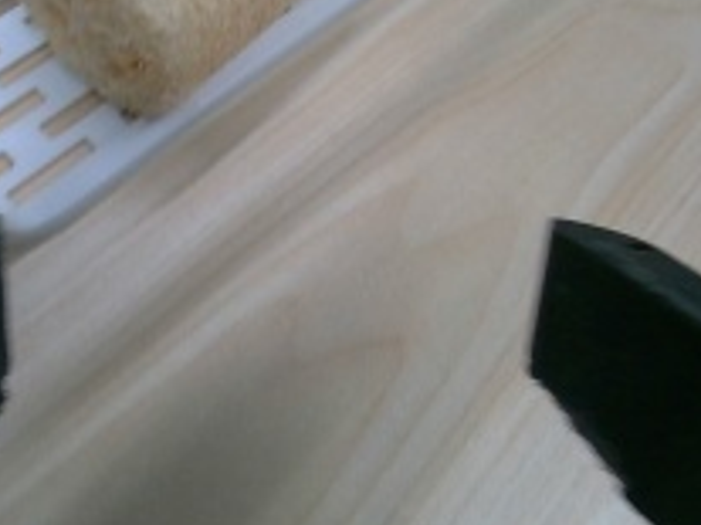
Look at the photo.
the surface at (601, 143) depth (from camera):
19.3 cm.
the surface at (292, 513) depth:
14.0 cm.
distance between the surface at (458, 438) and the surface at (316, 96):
8.4 cm.
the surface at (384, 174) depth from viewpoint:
17.4 cm.
